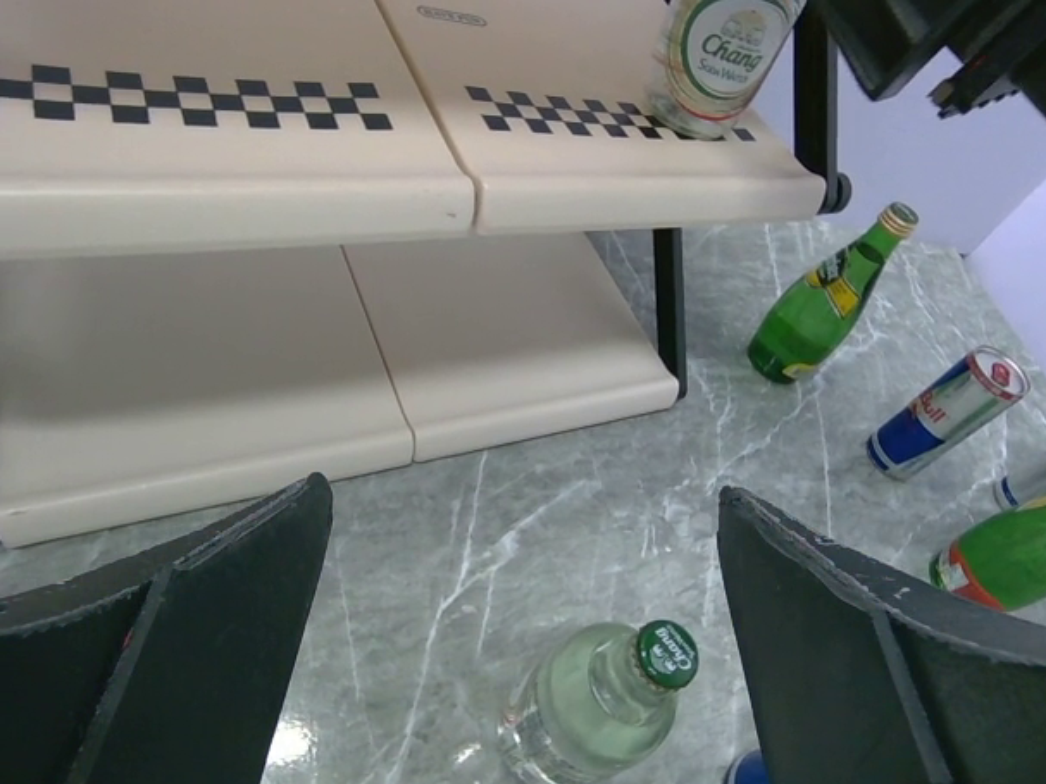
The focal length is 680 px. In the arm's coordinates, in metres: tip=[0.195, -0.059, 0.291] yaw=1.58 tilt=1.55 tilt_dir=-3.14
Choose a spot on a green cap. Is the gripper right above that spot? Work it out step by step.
Green cap: pixel (664, 645)
Where the gripper would land: (366, 757)
Offset right in the image ≈ 0.092 m
Offset up in the image ≈ 0.017 m
Image right, in the arm's axes = (cos(yaw), sin(yaw)) = (cos(1.58), sin(1.58)) = (-0.009, 1.000)
Image up, in the arm's axes = (-sin(yaw), cos(yaw)) = (-1.000, -0.009)
Move = offset right × image right + offset up × image up = 0.092 × (-0.009, 1.000) + 0.017 × (-1.000, -0.009) = (-0.018, 0.092) m
New position = tip + move = (0.195, -0.059) + (-0.018, 0.092) = (0.177, 0.033) m
Length of the move = √((-0.018)² + 0.092²) = 0.094 m
Lined up (within 0.02 m)? 0.094 ≥ 0.02, so no
